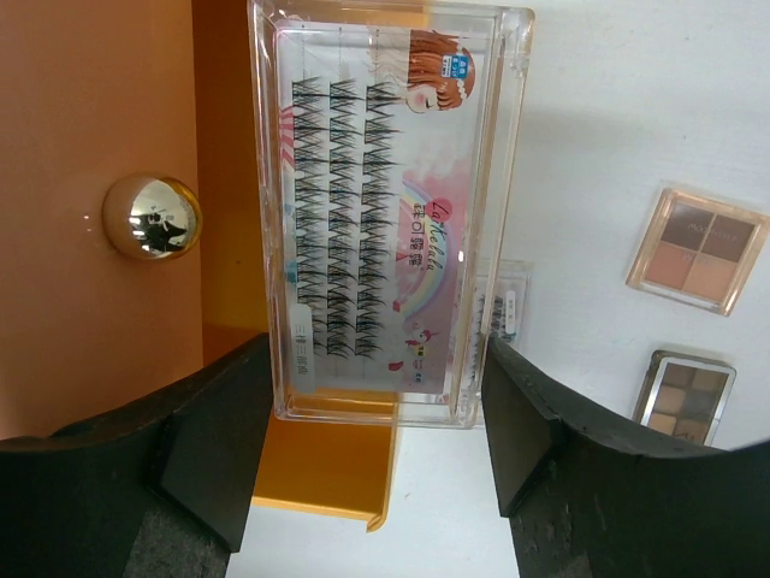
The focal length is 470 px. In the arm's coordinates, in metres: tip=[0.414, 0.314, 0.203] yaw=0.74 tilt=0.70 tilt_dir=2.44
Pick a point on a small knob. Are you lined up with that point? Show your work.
Small knob: at (150, 213)
Where the gripper would land if lowered straight down: (377, 346)
Gap right in the image ~ -0.052 m
Gap up in the image ~ 0.042 m
Image right, in the arm's axes = (cos(yaw), sin(yaw)) = (cos(0.74), sin(0.74)) = (0.738, 0.674)
Image up, in the arm's axes = (-sin(yaw), cos(yaw)) = (-0.674, 0.738)
Move = gap right * image right + gap up * image up = -0.052 * (0.738, 0.674) + 0.042 * (-0.674, 0.738) = (-0.067, -0.004) m
Goal = tip + move = (0.414, 0.314) + (-0.067, -0.004) = (0.347, 0.310) m
Distance to move = sqrt((-0.067)**2 + (-0.004)**2) = 0.067 m
Lined up (within 0.02 m)? 0.067 >= 0.02, so no
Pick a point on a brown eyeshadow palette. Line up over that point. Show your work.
Brown eyeshadow palette: at (702, 246)
Where the gripper would land if lowered straight down: (377, 346)
Gap right in the image ~ 0.187 m
Gap up in the image ~ 0.018 m
Image right, in the arm's axes = (cos(yaw), sin(yaw)) = (cos(0.74), sin(0.74)) = (0.738, 0.674)
Image up, in the arm's axes = (-sin(yaw), cos(yaw)) = (-0.674, 0.738)
Move = gap right * image right + gap up * image up = 0.187 * (0.738, 0.674) + 0.018 * (-0.674, 0.738) = (0.126, 0.139) m
Goal = tip + move = (0.414, 0.314) + (0.126, 0.139) = (0.540, 0.453) m
Distance to move = sqrt(0.126**2 + 0.139**2) = 0.188 m
Lined up to begin with (within 0.02 m)? 0.188 >= 0.02, so no
